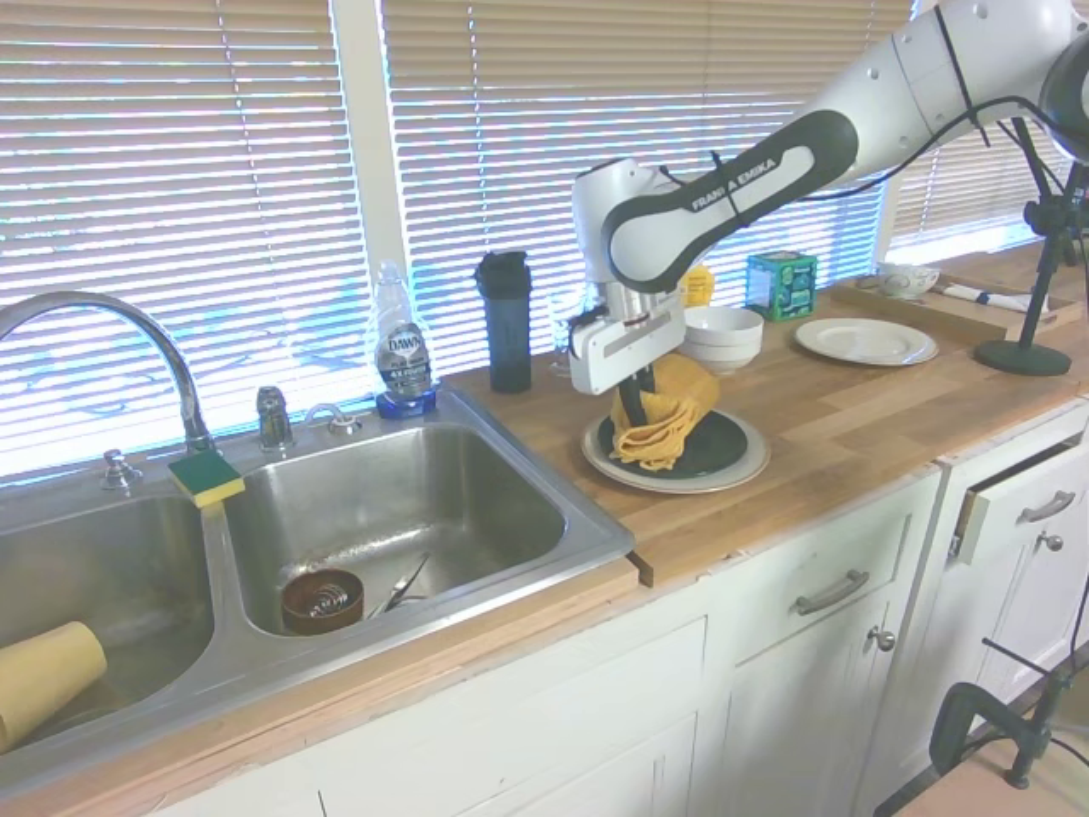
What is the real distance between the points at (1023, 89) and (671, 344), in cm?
45.2
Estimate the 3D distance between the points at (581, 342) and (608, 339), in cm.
3.8
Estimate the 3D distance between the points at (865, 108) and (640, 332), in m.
0.357
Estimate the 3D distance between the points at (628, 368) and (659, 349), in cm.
6.5
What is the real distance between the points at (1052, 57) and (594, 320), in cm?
47.2
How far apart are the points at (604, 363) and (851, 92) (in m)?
0.372
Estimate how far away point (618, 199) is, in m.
0.760
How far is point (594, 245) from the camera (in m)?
0.784
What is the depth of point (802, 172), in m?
0.596
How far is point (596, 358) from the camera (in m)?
0.801
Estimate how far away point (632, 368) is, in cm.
85.2
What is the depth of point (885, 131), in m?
0.581
